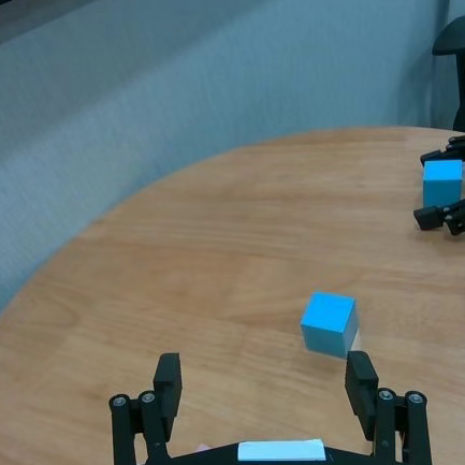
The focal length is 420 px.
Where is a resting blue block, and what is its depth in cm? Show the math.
Pixel: (331, 319)
Opposite edges: (322, 353), (337, 294)
Size in pixels = √((337 - 322)² + (353 - 294)²) = 61 px
True size ≈ 4.2 cm
Distance from the camera = focal length × true size / size in pixels = 420 × 4.2 / 61 = 28.9 cm
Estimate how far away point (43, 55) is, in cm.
43.3
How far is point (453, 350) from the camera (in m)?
0.272
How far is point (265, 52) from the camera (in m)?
0.685
